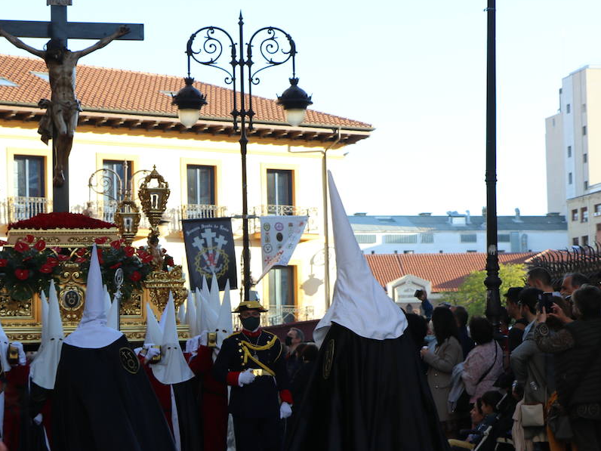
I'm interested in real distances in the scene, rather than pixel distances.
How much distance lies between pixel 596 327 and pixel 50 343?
19.7 ft

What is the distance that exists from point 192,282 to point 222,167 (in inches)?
1236

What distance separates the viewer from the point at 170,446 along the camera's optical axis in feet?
43.3

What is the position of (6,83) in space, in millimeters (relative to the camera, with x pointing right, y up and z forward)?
(-10878, 5247, 51189)

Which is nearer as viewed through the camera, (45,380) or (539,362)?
(539,362)

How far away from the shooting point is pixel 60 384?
12.9 meters

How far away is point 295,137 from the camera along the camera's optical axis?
53843 millimetres

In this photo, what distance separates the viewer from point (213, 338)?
1523 cm

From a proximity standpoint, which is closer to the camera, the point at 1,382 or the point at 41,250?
the point at 1,382

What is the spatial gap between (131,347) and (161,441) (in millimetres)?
1082

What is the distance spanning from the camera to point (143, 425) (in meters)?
13.1

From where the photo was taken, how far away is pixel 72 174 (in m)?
49.0

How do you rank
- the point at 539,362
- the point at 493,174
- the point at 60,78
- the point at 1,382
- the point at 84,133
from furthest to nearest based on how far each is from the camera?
the point at 84,133 > the point at 60,78 > the point at 493,174 > the point at 1,382 > the point at 539,362

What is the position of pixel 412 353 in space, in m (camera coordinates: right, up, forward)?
(0.76, -0.86, 9.26)

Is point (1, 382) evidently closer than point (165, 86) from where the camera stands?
Yes

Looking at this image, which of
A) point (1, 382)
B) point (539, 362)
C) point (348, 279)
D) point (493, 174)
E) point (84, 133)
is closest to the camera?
point (348, 279)

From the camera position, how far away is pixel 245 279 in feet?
70.2

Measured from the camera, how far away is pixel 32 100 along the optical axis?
48721 millimetres

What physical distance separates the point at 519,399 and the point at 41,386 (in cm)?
499

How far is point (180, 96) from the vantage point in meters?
22.1

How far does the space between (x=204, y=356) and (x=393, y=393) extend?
6.34 m

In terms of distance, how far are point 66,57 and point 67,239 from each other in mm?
3573

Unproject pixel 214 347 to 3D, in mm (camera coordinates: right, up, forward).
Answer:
(-951, -1349, 15271)
